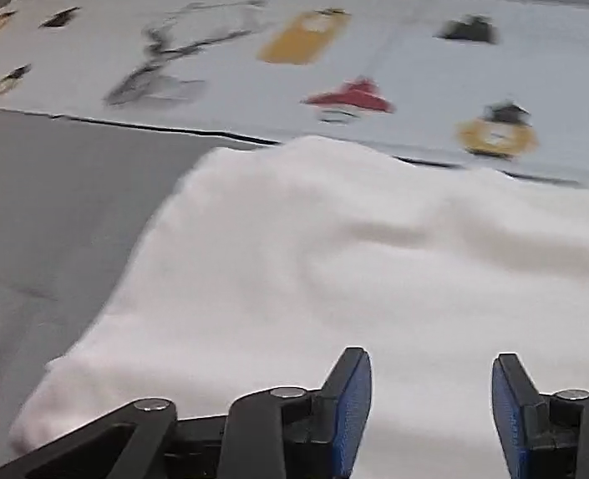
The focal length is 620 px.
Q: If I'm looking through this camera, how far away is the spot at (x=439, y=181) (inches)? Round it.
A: Estimated at 16 inches.
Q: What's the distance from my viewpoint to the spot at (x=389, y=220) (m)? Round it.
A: Approximately 0.38 metres.
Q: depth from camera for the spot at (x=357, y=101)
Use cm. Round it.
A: Roughly 53 centimetres.
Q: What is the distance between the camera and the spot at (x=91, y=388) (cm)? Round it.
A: Roughly 33 centimetres from the viewpoint.
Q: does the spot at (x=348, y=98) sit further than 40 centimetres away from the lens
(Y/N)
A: Y
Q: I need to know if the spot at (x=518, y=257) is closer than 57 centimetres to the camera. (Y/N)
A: Y
